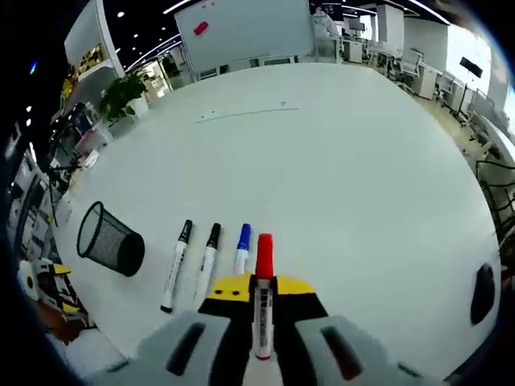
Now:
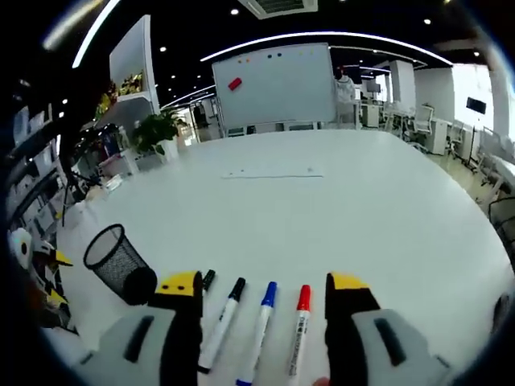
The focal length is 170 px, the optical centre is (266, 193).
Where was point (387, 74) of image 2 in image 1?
[373, 15]
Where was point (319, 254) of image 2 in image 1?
[293, 191]
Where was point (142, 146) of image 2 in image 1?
[112, 113]
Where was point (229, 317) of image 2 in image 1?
[210, 266]
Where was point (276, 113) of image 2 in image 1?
[249, 50]
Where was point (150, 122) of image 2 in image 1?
[116, 87]
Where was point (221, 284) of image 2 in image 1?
[199, 232]
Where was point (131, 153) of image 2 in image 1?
[102, 123]
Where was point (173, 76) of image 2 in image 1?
[135, 35]
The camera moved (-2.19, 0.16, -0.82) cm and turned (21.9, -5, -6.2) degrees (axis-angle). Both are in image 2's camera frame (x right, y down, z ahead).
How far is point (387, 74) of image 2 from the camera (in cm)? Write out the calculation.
In image 1: (373, 15)
Lens distortion: too large to triangulate
Depth ≈ 384.2 cm
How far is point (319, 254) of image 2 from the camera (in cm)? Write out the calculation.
In image 1: (293, 191)
Lens distortion: too large to triangulate
Depth ≈ 20.9 cm
